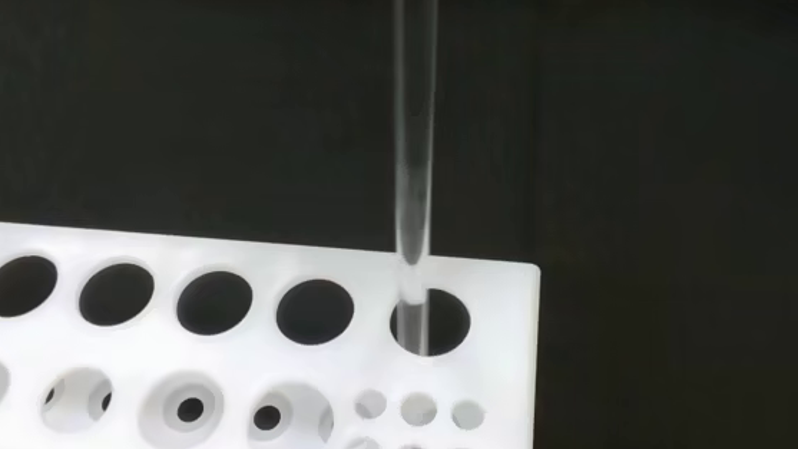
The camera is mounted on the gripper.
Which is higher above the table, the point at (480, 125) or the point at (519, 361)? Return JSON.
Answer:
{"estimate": "point at (519, 361)"}
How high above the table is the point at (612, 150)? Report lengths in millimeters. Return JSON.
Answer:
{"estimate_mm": 0}
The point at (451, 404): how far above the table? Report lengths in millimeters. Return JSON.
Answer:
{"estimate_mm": 90}
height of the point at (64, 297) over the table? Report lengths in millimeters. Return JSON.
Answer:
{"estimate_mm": 88}
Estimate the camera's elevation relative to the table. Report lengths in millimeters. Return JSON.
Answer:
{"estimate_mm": 296}
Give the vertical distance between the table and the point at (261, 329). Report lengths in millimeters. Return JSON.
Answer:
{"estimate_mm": 89}
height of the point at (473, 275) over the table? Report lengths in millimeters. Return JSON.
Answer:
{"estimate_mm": 90}
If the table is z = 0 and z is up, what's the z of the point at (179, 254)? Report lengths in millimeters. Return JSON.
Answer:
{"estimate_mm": 88}
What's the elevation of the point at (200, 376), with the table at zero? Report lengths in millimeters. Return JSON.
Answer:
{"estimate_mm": 86}
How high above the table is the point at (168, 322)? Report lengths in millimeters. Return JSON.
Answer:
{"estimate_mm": 89}
